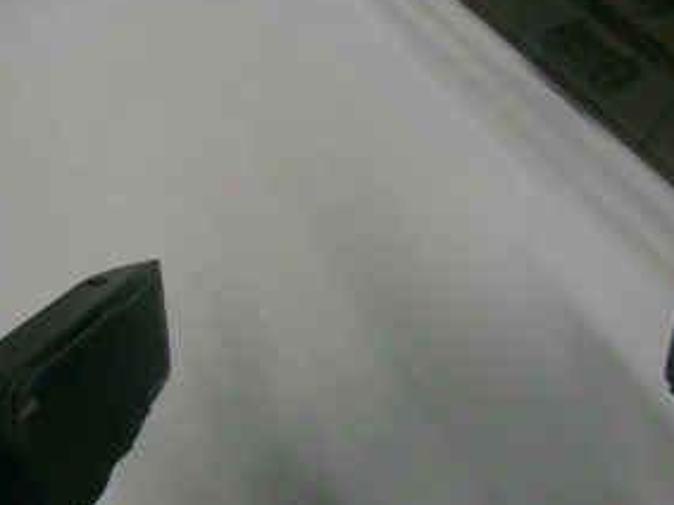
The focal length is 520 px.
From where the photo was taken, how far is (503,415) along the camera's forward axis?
0.453 feet

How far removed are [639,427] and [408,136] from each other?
0.118 meters

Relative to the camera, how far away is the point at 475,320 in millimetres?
152

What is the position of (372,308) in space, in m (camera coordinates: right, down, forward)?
(0.011, 0.016, 0.152)

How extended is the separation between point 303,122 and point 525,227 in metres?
0.086

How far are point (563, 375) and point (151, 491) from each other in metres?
0.113

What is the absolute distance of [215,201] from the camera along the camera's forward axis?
168mm

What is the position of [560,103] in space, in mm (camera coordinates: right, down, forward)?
(89, -59, 201)

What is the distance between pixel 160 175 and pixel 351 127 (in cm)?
6.8

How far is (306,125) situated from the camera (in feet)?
0.613

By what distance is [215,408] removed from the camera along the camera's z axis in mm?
136

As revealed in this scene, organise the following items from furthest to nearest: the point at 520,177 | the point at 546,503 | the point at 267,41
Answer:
the point at 267,41 > the point at 520,177 > the point at 546,503

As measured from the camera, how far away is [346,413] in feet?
0.448

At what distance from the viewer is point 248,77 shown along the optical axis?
19.8 cm

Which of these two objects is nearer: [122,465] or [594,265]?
[122,465]

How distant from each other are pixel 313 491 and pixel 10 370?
8.6 cm

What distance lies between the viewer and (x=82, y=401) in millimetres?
69

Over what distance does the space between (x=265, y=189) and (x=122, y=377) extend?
0.102 m

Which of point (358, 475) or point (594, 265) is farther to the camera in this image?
point (594, 265)

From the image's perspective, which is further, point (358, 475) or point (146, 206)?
point (146, 206)

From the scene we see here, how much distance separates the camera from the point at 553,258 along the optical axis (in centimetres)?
16.4

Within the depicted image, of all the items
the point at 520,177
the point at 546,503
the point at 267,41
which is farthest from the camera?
the point at 267,41

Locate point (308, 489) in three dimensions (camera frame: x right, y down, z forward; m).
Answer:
(-0.007, 0.058, 0.127)
